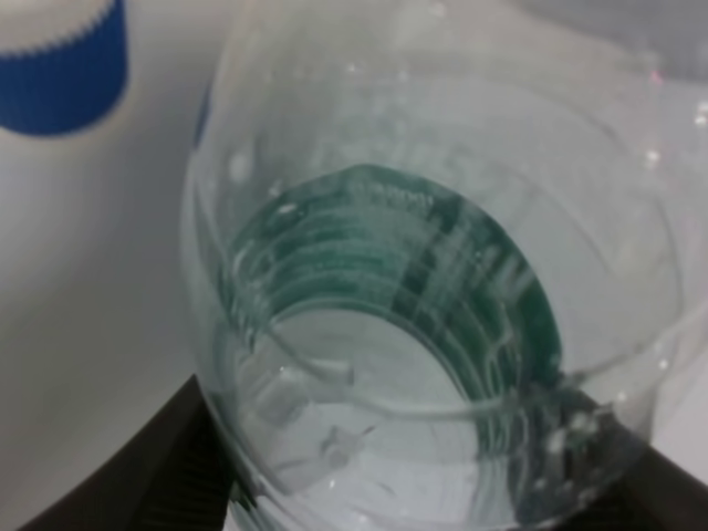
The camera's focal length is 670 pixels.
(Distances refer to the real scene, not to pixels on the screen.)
Q1. How far are the spot at (71, 212) and the spot at (55, 377) from each other?
A1. approximately 61 millimeters

Q2. Give me the range from the camera to the spot at (175, 357).
A2. approximately 229 millimeters

Q3. which is deeper the spot at (96, 508) or the spot at (163, 191)
A3. the spot at (163, 191)

Q4. From where the camera sits, does the spot at (53, 318) lie nearer than the spot at (673, 499)? (yes/no)
A4. no

Q5. Estimate the distance that separates the spot at (96, 508) and the spot at (53, 318).
A5. approximately 153 millimeters

Q6. Quick one: depth of the spot at (71, 212)?
A6. approximately 246 millimeters

Q7. How far is the spot at (55, 377) from where the picture was taken?
A7. approximately 221 millimeters

Q8. Give an estimate of the distance between the spot at (673, 499) and the spot at (163, 191).
A8. approximately 206 millimeters

